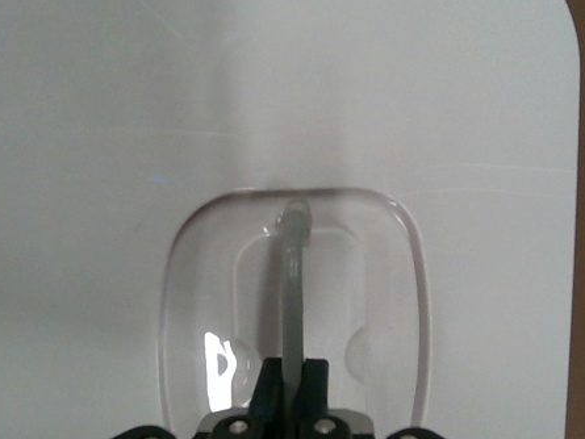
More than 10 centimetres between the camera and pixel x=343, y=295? Yes.
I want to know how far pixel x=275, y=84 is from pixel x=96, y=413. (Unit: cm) 13.5 centimetres.
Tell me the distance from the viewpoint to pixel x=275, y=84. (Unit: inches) 7.4 inches.
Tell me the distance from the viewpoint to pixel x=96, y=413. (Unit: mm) 187 millimetres.
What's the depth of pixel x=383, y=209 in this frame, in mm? 204 millimetres.
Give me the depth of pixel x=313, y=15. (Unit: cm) 18.3 centimetres.
